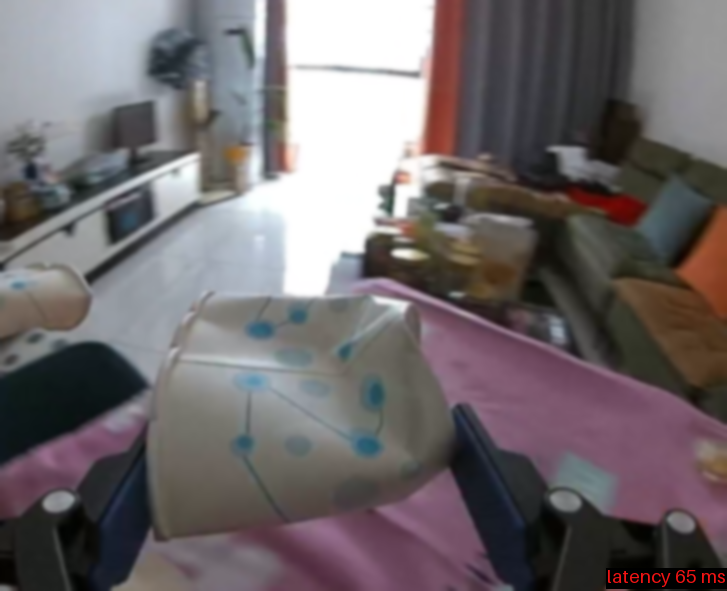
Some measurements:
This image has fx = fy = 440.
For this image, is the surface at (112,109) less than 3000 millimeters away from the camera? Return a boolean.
True
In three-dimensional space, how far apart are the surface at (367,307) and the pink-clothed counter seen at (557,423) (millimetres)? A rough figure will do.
287 millimeters
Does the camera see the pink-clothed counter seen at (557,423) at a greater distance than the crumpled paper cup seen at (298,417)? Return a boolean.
True
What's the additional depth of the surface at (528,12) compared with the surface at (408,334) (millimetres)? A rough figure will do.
2764 millimeters
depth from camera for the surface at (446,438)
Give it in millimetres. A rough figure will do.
95 millimeters
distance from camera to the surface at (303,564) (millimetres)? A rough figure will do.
208 millimeters
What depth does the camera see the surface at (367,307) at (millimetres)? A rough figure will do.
118 millimeters
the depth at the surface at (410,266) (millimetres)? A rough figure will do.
1114 millimeters
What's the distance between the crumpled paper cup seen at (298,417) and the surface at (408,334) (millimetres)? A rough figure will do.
35 millimeters
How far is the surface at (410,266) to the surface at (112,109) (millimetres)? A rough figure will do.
2235 millimeters
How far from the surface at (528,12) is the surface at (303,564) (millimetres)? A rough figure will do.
3885 millimeters
